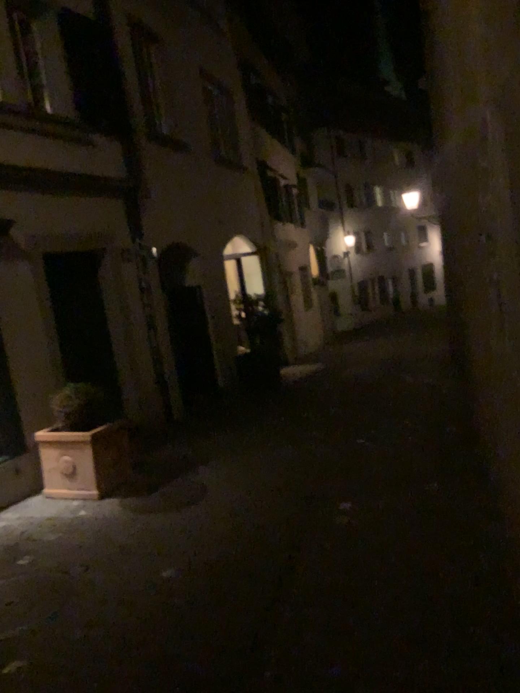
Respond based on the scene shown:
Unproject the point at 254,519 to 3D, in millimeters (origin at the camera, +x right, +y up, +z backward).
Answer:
(-29, -1250, -4027)

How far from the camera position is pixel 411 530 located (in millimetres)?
3488

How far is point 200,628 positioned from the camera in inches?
109

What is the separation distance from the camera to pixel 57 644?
9.18 ft

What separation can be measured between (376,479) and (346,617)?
73.3 inches

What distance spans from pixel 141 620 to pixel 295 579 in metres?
0.82

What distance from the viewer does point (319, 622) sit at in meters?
2.71

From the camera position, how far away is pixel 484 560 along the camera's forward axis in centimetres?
297

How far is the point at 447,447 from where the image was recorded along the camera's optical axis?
16.3ft

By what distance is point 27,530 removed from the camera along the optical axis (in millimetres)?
4281

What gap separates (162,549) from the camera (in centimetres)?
371

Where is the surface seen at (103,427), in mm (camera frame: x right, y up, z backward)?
(-1310, -747, -4898)

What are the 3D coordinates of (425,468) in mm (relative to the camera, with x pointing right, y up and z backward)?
(1293, -1006, -4527)

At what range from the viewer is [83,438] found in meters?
4.76
